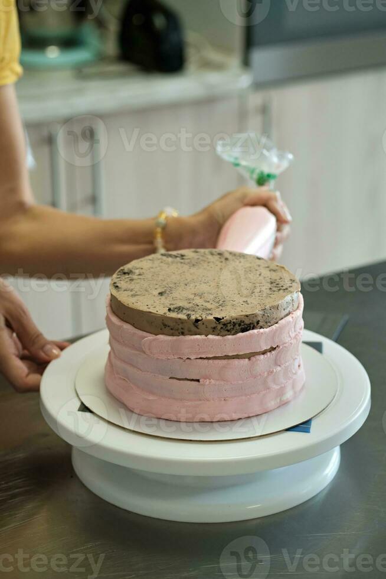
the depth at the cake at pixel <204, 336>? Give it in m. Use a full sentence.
The depth at the cake at pixel <204, 336> is 0.96 m.

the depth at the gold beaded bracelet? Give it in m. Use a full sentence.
The depth at the gold beaded bracelet is 1.33 m.

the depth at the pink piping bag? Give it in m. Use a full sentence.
The depth at the pink piping bag is 1.30 m.

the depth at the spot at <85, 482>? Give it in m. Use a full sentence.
The depth at the spot at <85, 482> is 1.02 m.

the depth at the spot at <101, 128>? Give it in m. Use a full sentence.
The depth at the spot at <101, 128> is 1.91 m.

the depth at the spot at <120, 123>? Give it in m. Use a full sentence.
The depth at the spot at <120, 123> is 1.94 m.

